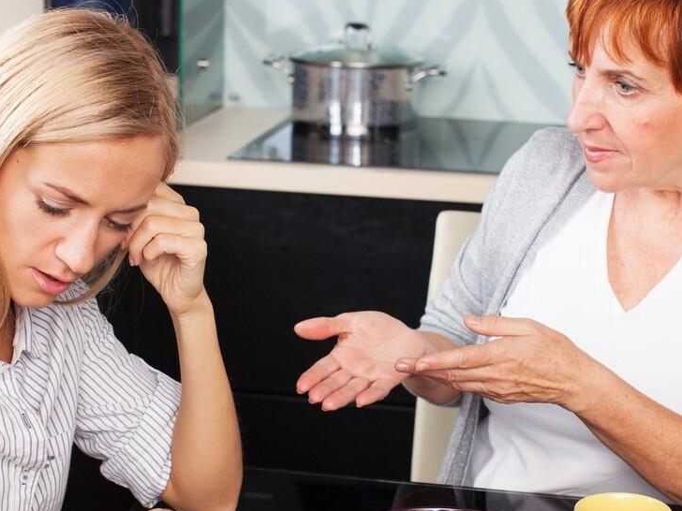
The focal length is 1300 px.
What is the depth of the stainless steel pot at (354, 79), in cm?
253.9
